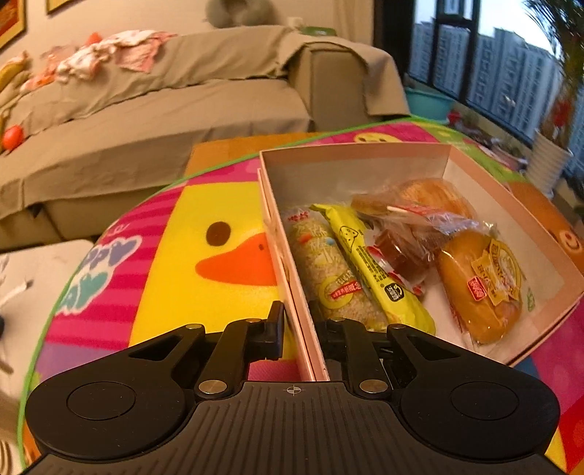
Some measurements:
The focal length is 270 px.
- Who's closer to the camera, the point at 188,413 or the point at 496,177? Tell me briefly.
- Looks like the point at 188,413.
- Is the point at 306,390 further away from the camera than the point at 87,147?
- no
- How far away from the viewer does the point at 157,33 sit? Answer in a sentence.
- The camera is 89.5 cm from the point at 157,33.
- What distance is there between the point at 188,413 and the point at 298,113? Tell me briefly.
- roughly 79.6 cm
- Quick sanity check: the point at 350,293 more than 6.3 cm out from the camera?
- yes
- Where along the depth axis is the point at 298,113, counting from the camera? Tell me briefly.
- Maybe 73.3 cm.
